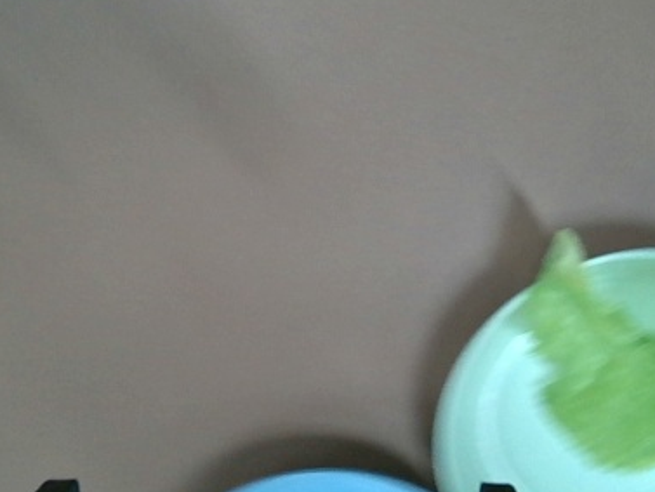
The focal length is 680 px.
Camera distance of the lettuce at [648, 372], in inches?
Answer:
Maybe 14 in.
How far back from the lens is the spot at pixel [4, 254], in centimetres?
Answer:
It's roughly 35 cm from the lens.
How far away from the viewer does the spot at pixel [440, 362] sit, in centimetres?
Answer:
I'd estimate 37 cm.
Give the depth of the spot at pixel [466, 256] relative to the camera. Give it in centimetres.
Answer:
Depth: 35 cm.
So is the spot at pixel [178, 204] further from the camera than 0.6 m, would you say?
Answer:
nope
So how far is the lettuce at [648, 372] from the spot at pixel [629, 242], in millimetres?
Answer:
Close to 68 mm.
